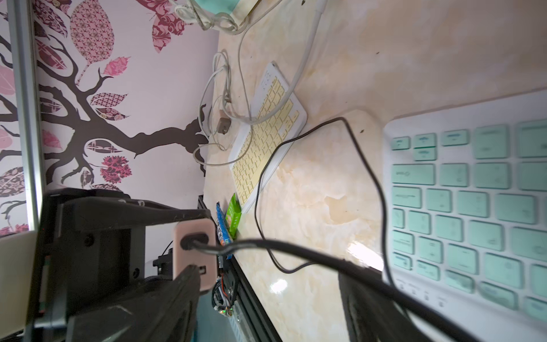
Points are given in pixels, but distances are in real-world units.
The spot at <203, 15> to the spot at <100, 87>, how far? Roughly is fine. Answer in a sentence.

The distance separating the spot at <203, 15> and the spot at <100, 87> is roughly 42 centimeters.

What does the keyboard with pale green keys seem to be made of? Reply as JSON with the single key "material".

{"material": "plastic"}

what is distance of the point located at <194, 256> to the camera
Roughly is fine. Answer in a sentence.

From the viewpoint of this photo, the point located at <194, 256> is 12 centimeters away.

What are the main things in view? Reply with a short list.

Two keyboards, cables, a tabletop, a tree-patterned wall, black gripper parts

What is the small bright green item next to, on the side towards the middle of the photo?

The keyboard with yellowish keys

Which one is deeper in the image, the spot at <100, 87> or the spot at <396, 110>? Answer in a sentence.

For the spot at <396, 110> versus the spot at <100, 87>, the deeper object is the spot at <100, 87>.

